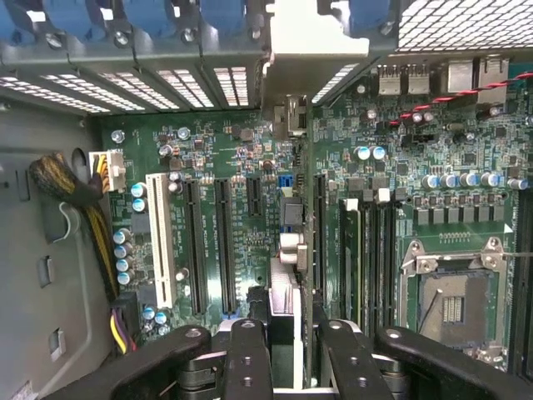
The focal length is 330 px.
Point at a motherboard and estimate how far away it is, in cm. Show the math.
Location: (413, 220)
Edges: (113, 229), (515, 227)
Apparent span = √((515 − 113)² + (229 − 227)²) = 402 px
Real span ≈ 27.2 cm
Depth = focal length × real span ÷ apparent span = 330 × 27.2 ÷ 402 = 22.3 cm
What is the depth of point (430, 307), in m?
0.226
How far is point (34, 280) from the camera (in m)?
0.150
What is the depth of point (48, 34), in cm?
9.6
